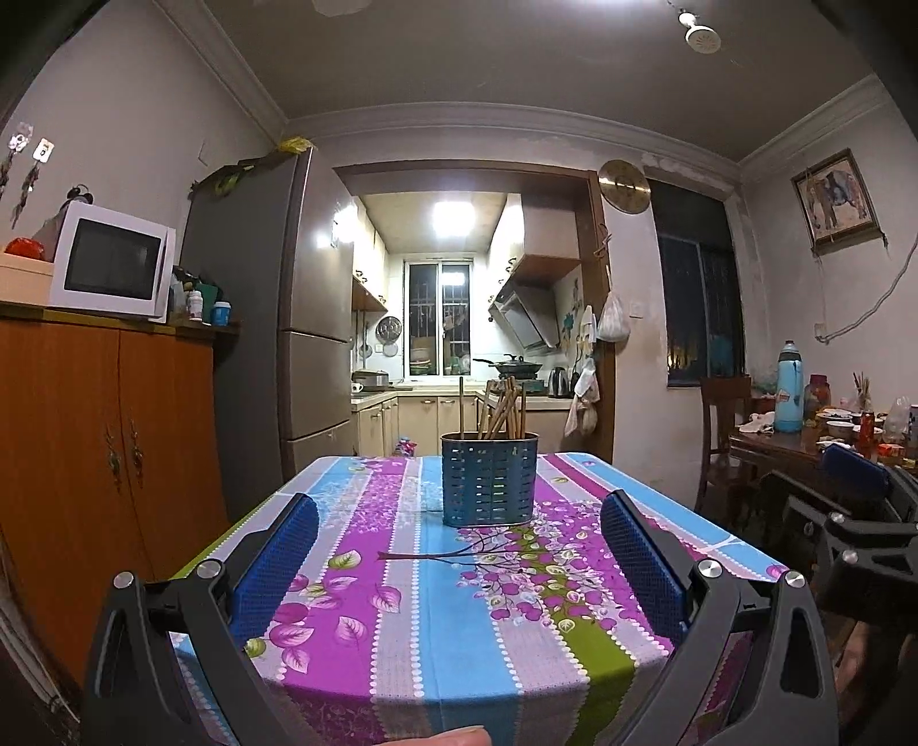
[request] check: width of the blue perforated utensil holder seen at (489, 477) < 0.1 m? Answer yes or no.
[reply] No.
[request] Depth to the blue perforated utensil holder seen at (489, 477), please. (in meters)
[reply] 0.515
[request] Please tell me the depth of the grey fridge seen at (269, 242) as seen from the camera. (in meters)
[reply] 1.003
